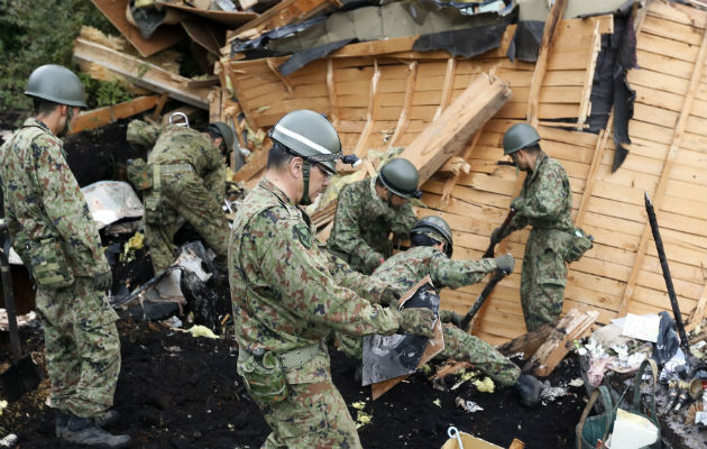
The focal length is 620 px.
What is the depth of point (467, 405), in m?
4.84
